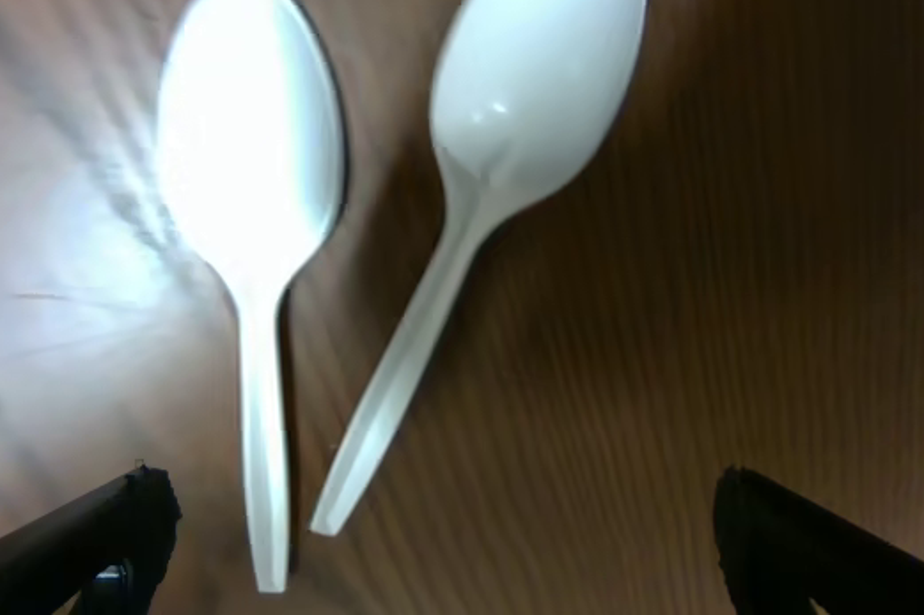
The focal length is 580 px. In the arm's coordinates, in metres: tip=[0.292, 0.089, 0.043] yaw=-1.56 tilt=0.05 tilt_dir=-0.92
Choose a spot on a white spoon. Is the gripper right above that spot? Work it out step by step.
White spoon: pixel (545, 36)
Going straight down, the gripper lands at: (426, 346)
Error right in the picture ≈ 0.023 m
Error up in the picture ≈ 0.070 m
Picture right, in the arm's axes = (cos(yaw), sin(yaw)) = (cos(-1.56), sin(-1.56)) = (0.011, -1.000)
Picture up, in the arm's axes = (-sin(yaw), cos(yaw)) = (1.000, 0.011)
Move = error right × picture right + error up × picture up = 0.023 × (0.011, -1.000) + 0.070 × (1.000, 0.011) = (0.070, -0.022) m
New position = tip + move = (0.292, 0.089) + (0.070, -0.022) = (0.362, 0.067) m
Length of the move = √(0.070² + (-0.022)²) = 0.073 m
Lined up (within 0.02 m)? 0.073 ≥ 0.02, so no
